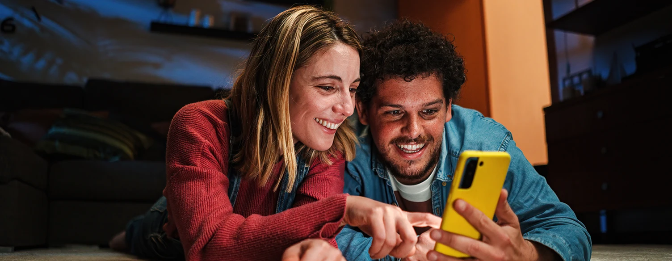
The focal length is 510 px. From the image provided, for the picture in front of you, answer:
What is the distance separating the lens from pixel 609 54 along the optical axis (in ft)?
9.11

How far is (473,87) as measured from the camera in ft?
9.73

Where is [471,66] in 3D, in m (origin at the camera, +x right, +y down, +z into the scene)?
(0.80, -0.37, 2.97)

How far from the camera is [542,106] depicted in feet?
9.94

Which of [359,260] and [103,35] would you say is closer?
[359,260]

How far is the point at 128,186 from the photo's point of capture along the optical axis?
238 cm

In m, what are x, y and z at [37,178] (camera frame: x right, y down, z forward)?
(-1.27, 0.21, 2.16)

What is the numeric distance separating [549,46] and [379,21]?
1472 mm

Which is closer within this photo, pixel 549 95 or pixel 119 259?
pixel 119 259

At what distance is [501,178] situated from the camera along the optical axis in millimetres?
787

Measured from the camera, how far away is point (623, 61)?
8.80 feet

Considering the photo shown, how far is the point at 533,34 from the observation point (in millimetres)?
3010

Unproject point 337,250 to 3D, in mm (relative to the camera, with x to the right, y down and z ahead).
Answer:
(2, 178, 748)

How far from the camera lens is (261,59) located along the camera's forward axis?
117 cm

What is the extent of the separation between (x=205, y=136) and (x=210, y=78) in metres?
2.84

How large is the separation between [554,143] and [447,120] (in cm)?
132

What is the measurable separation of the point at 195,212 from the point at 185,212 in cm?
3

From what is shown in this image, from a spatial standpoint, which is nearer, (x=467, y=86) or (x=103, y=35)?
(x=467, y=86)

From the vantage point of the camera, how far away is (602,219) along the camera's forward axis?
2.85 meters

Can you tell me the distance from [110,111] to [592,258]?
2.66 m

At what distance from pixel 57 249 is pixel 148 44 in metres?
1.87

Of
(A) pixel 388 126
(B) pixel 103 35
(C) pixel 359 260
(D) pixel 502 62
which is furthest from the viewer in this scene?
(B) pixel 103 35

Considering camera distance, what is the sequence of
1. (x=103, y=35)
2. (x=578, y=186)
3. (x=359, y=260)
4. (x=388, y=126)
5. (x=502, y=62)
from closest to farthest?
(x=359, y=260)
(x=388, y=126)
(x=578, y=186)
(x=502, y=62)
(x=103, y=35)
